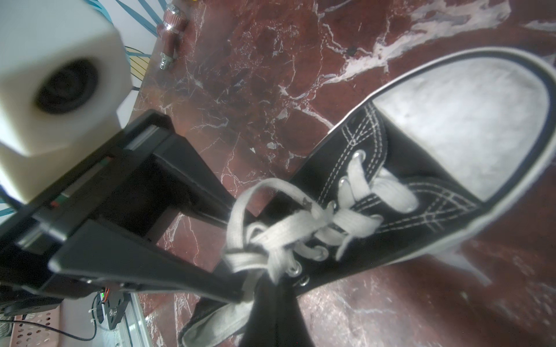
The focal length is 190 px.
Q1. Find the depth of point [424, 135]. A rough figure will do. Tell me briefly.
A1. Its depth is about 9 cm.

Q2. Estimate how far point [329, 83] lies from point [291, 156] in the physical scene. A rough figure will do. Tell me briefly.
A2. About 7 cm, straight-line.

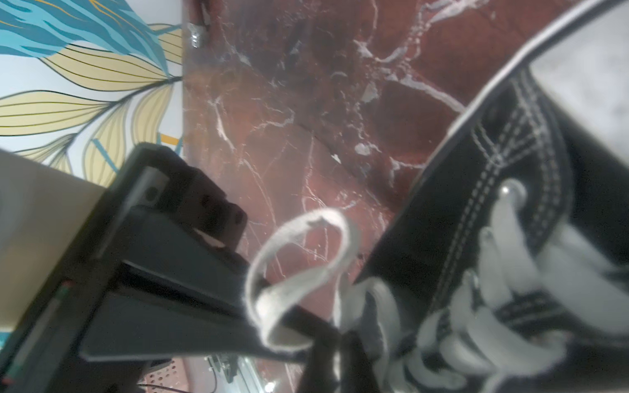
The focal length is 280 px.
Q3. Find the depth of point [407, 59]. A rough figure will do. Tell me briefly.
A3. Its depth is about 14 cm.

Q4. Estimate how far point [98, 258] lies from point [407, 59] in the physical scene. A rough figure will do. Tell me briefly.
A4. About 16 cm, straight-line.

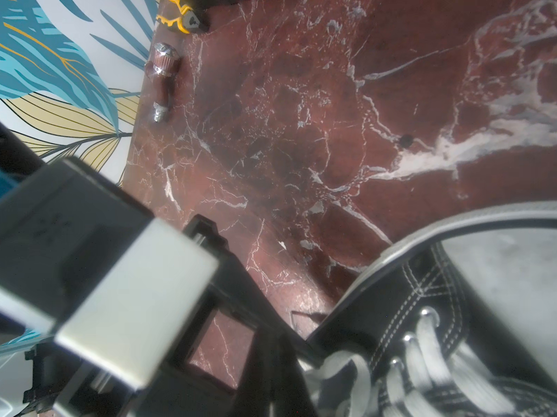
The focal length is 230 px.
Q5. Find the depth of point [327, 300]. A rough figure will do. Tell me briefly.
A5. Its depth is about 19 cm.

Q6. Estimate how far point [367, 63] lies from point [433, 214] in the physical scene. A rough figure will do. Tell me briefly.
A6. About 12 cm, straight-line.

